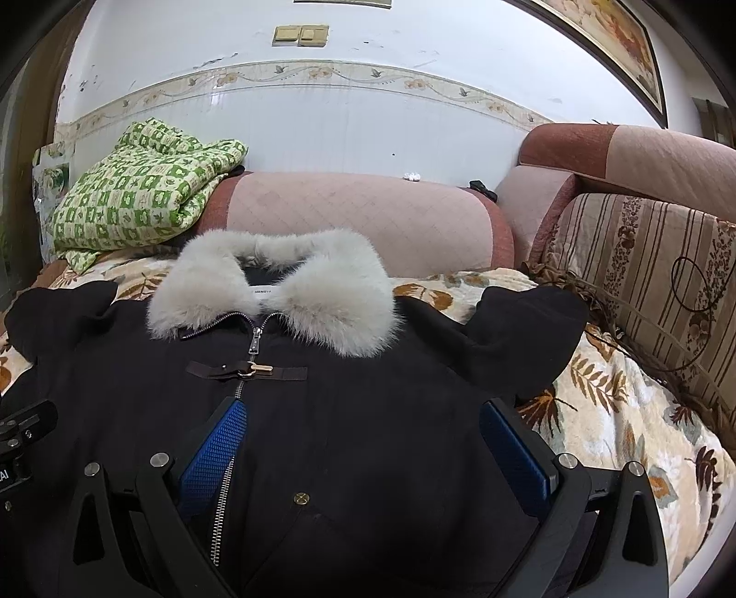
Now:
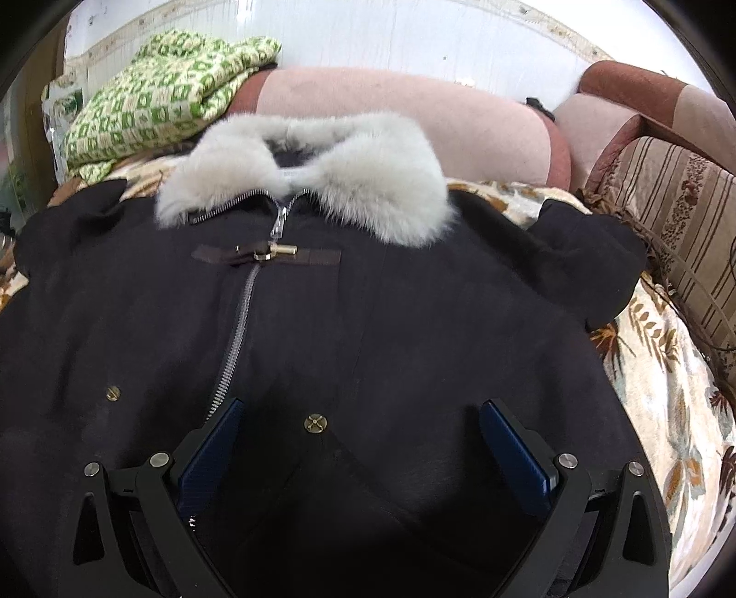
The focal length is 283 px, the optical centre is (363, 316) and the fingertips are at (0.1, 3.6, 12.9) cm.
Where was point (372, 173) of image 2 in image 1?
[329, 296]
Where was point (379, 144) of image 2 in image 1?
[333, 265]
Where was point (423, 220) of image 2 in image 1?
[373, 333]
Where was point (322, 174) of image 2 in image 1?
[288, 299]
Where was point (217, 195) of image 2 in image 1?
[202, 315]
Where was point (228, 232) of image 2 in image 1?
[213, 348]
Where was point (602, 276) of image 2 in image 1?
[533, 351]
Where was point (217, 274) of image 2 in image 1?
[209, 388]
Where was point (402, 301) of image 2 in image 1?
[357, 407]
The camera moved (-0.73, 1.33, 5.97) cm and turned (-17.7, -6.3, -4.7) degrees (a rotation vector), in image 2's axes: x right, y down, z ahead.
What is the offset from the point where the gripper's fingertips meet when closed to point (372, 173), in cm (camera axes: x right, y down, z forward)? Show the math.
In image 1: (329, 296)
Lens distortion: too large to triangulate
Depth ≈ 24.7 cm
Right of the camera ≈ 0.9 cm
Down from the camera ≈ -13.8 cm
From the fingertips = (right, down, depth) − fingertips = (0.9, -13.8, 24.7) − (0.1, 3.6, 12.9) = (0.8, -17.4, 11.8) cm
Between the fingers? no
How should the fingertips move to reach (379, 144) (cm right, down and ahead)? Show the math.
In image 1: (333, 265)
Lens distortion: too large to triangulate
Depth ≈ 27.2 cm
Right of the camera ≈ 1.7 cm
Down from the camera ≈ -19.2 cm
From the fingertips = (right, down, depth) − fingertips = (1.7, -19.2, 27.2) − (0.1, 3.6, 12.9) = (1.6, -22.8, 14.3) cm
Between the fingers? no
